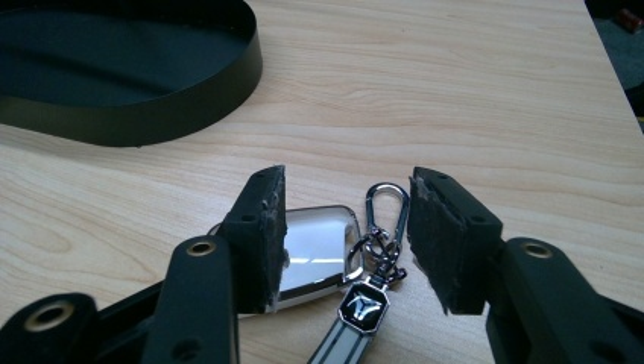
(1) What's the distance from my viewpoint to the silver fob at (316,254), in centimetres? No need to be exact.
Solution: 14cm
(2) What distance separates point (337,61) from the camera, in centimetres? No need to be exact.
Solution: 25cm
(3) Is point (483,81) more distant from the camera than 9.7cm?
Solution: yes
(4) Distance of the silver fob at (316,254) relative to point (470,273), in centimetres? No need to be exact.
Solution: 8cm
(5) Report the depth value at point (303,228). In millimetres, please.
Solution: 145mm
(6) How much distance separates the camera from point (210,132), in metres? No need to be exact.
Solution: 0.20m
